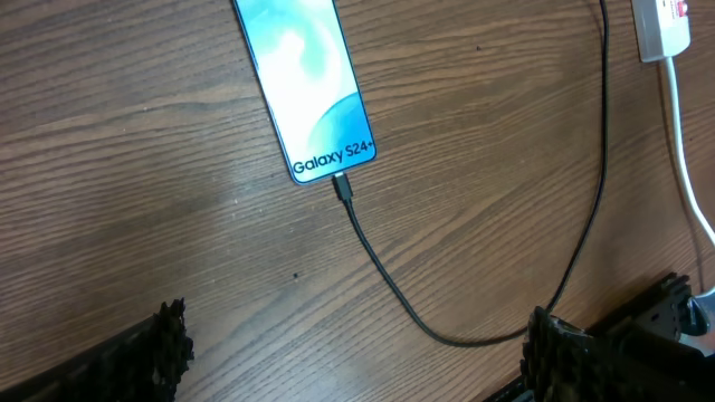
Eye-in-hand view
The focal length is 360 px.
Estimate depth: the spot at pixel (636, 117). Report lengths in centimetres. 44.1 cm.
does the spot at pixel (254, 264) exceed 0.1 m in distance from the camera yes
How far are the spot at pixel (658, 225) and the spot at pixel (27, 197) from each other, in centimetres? roughly 65.5 cm
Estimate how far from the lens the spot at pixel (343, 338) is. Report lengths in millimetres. Depth: 317 mm.
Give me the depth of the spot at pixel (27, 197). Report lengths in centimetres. Its depth is about 22.7 cm.
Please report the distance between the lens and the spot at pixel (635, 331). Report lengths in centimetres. Close to 40.7 cm.
